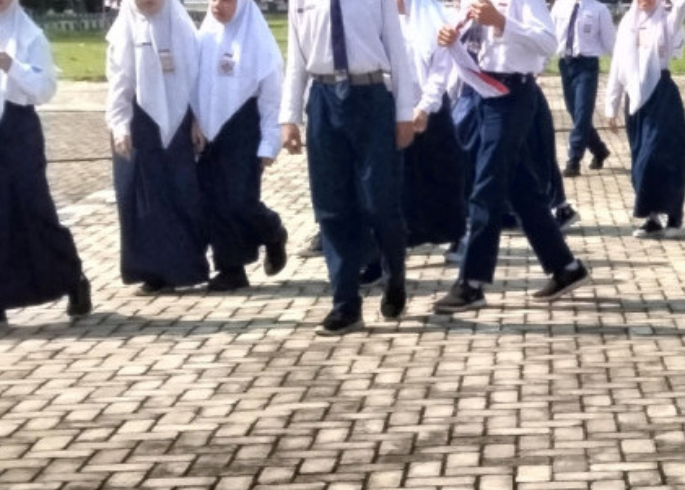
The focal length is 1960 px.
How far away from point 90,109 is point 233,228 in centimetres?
1691

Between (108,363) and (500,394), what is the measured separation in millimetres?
1839

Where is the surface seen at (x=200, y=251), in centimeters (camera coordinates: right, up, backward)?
(-74, -3, -1029)

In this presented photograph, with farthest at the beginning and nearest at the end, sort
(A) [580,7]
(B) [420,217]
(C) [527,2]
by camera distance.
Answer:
(A) [580,7] → (B) [420,217] → (C) [527,2]

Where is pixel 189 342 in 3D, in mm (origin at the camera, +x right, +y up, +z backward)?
(-682, -436, -8794)

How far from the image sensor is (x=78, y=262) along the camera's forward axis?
379 inches

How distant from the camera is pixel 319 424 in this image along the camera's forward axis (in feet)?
22.8

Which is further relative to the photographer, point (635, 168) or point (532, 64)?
point (635, 168)

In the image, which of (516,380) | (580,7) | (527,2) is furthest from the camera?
(580,7)

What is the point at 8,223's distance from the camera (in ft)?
31.0

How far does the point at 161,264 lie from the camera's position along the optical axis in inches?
402

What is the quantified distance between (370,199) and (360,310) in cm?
52

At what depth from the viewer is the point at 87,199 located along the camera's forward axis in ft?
50.6

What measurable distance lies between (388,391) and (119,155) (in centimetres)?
318

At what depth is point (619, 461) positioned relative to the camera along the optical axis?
246 inches

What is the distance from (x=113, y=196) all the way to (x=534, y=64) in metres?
7.04

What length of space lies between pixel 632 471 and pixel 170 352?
9.73 feet

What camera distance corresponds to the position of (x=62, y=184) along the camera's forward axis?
16759 mm

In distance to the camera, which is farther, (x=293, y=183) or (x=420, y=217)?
(x=293, y=183)

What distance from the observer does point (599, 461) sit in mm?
6263

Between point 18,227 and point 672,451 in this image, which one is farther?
point 18,227

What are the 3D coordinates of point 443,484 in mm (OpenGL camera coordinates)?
(310, -735, -6026)

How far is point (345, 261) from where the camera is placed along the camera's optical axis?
29.1ft
